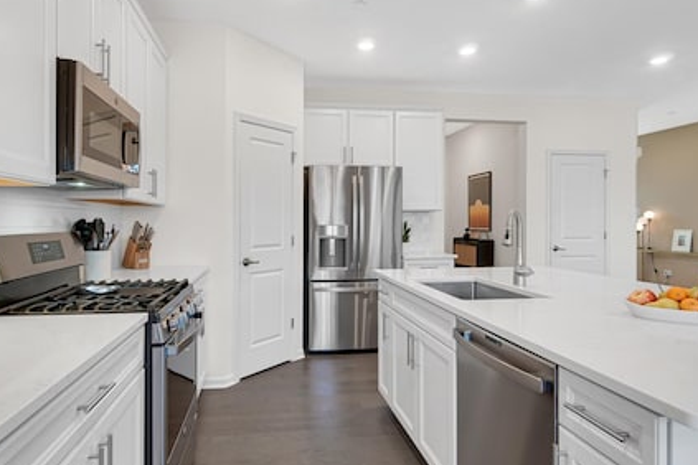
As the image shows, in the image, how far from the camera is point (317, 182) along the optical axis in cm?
450

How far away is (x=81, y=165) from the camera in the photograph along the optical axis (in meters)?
1.72

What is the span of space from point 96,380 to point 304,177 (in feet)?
11.5

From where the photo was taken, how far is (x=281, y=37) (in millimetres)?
3896

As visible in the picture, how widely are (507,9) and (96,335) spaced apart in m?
3.47

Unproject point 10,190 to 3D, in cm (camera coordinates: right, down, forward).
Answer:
(-139, -17, 192)

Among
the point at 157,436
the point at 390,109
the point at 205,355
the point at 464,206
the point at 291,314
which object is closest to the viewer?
the point at 157,436

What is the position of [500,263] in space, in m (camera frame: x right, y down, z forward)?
(1.93, 0.40, 6.30)

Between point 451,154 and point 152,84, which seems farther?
point 451,154

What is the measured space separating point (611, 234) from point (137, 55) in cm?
555

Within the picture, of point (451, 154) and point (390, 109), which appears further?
point (451, 154)

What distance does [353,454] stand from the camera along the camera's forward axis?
249 cm

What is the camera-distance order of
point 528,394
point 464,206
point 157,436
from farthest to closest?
point 464,206, point 157,436, point 528,394

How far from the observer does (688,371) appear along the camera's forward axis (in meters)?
1.07

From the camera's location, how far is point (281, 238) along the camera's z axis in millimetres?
4080

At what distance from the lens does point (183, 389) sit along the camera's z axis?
194cm

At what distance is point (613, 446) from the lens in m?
1.04

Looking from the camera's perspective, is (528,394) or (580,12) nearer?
(528,394)

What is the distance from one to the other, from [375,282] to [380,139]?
59.1 inches

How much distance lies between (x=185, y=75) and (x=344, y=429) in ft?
8.87

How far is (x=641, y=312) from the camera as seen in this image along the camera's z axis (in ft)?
5.35

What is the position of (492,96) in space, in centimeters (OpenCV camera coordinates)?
(164, -155, 573)

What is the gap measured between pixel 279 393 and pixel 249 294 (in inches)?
31.4
